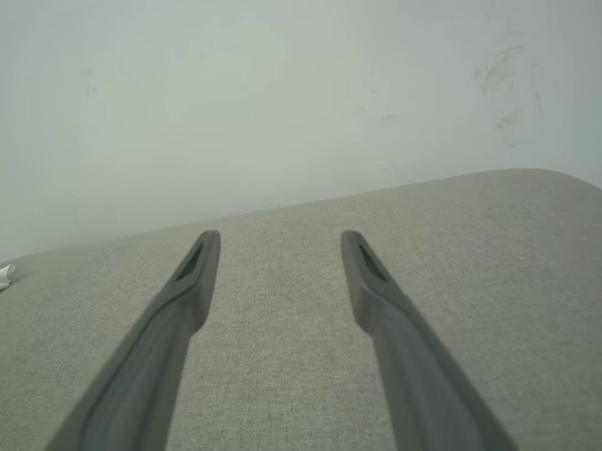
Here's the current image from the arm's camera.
**is the spot at (x=123, y=41) nearer to camera compared to the spot at (x=508, y=238)
True or false?**
false

**is the spot at (x=490, y=90) nearer to camera compared to the spot at (x=95, y=219)
True or false?**
true

**is the spot at (x=315, y=376) nearer to camera compared to the spot at (x=156, y=326)
True or false?**
false

